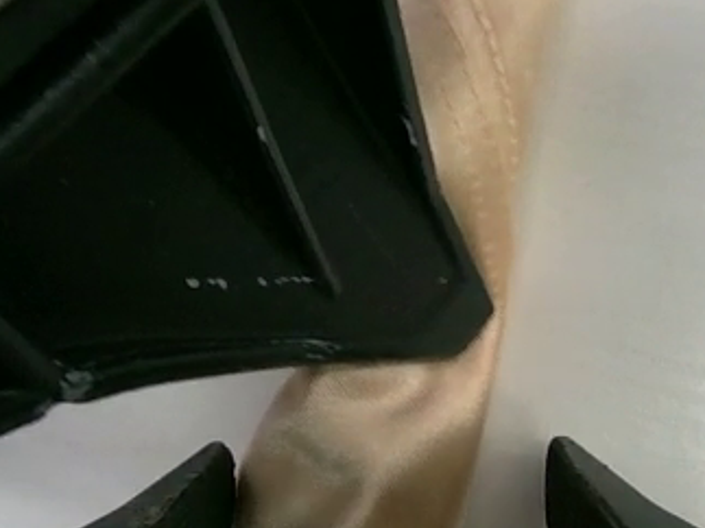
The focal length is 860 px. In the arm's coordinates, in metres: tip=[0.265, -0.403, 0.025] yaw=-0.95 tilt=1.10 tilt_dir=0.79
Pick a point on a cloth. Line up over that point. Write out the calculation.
Cloth: at (363, 457)
Spot straight below the gripper: (382, 459)
Offset right in the image ≈ -0.002 m
Offset up in the image ≈ 0.000 m
Image right, in the arm's axes = (cos(yaw), sin(yaw)) = (cos(-0.95), sin(-0.95)) = (0.582, -0.813)
Image up, in the arm's axes = (-sin(yaw), cos(yaw)) = (0.813, 0.582)
Move = offset right × image right + offset up × image up = -0.002 × (0.582, -0.813) + 0.000 × (0.813, 0.582) = (-0.001, 0.002) m
Target = tip + move = (0.265, -0.403) + (-0.001, 0.002) = (0.264, -0.401) m
Length of the move = √((-0.001)² + 0.002²) = 0.002 m
Already lined up (within 0.02 m)? 0.002 < 0.02, so yes
